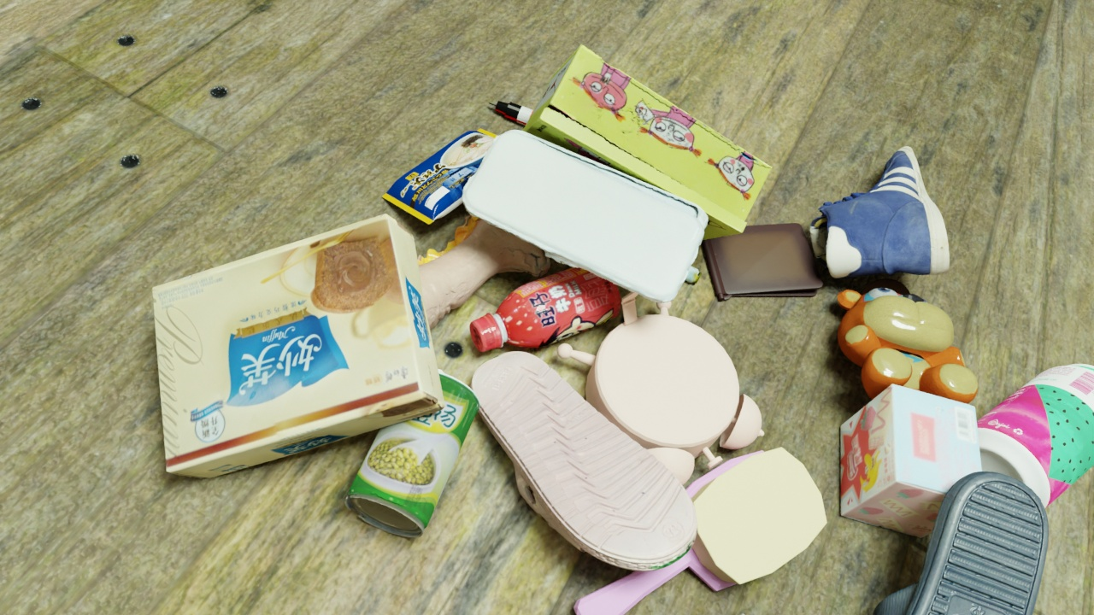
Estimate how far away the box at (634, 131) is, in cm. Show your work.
Edges: (547, 84), (752, 207)
Actual span parallel to the image plane ≈ 23.3 cm
Span in pixels = √((752 - 547)² + (207 - 84)²) = 239 px
Focal length ≈ 780 px
Depth = focal length × actual span / span in pixels = 780 × 23.3 / 239 = 76.0 cm
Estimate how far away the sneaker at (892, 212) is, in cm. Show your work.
Edges: (821, 215), (942, 215)
Actual span parallel to the image plane ≈ 13.2 cm
Span in pixels = 942 - 821 = 121 px
Depth = focal length × actual span / span in pixels = 780 × 13.2 / 121 = 85.1 cm
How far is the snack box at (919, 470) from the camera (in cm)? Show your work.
Edges: (912, 389), (913, 536)
Actual span parallel to the image plane ≈ 12.8 cm
Span in pixels = √((913 - 912)² + (536 - 389)²) = 147 px
Depth = focal length × actual span / span in pixels = 780 × 12.8 / 147 = 67.9 cm
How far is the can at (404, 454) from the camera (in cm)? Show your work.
Edges: (453, 377), (377, 527)
Actual span parallel to the image plane ≈ 13.5 cm
Span in pixels = √((453 - 377)² + (527 - 377)²) = 168 px
Depth = focal length × actual span / span in pixels = 780 × 13.5 / 168 = 62.7 cm
